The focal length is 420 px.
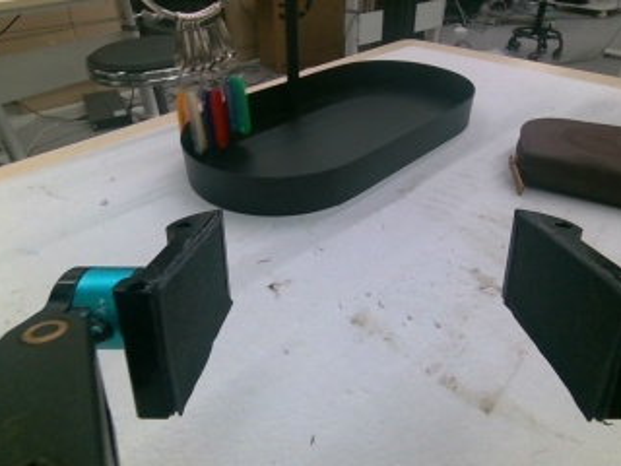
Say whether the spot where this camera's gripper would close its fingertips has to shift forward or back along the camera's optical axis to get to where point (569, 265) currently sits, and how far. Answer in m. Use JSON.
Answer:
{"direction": "back", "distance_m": 0.033}

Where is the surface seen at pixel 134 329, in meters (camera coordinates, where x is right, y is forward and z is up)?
(-0.029, 0.072, -0.016)

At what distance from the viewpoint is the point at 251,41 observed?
2728 millimetres

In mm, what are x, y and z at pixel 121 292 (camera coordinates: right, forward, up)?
(-31, 70, -10)

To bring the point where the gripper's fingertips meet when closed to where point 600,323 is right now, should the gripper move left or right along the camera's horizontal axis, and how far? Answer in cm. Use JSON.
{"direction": "right", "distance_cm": 3.6}

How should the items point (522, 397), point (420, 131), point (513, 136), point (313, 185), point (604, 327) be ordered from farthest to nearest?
point (513, 136) > point (420, 131) > point (313, 185) > point (522, 397) > point (604, 327)

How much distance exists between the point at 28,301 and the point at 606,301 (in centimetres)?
25.8

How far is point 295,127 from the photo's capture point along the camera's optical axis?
0.398 m

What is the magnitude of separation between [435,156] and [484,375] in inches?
8.31

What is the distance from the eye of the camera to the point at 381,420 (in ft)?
0.551

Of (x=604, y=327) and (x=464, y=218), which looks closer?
(x=604, y=327)

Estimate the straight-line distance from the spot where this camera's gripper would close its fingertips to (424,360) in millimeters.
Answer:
99

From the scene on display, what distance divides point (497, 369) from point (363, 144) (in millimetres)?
232

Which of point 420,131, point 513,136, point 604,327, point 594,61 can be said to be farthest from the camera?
point 594,61

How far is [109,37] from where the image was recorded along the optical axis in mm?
1675

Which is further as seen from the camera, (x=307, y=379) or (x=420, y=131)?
(x=420, y=131)

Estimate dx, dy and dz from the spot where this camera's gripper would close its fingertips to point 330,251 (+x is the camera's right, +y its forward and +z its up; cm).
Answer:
(-0.2, 14.1, -0.4)

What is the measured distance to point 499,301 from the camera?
0.216m

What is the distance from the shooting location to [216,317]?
0.099 metres

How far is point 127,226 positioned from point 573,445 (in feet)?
0.880

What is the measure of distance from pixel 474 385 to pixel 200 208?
205 millimetres

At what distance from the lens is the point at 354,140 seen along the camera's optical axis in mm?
374

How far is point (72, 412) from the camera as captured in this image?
5.1cm

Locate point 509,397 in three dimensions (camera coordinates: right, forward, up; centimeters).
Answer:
(8.4, 17.3, -6.9)

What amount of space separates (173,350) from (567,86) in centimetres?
55.4

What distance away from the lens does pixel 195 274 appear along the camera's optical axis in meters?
0.087

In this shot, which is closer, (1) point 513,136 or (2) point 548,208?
(2) point 548,208
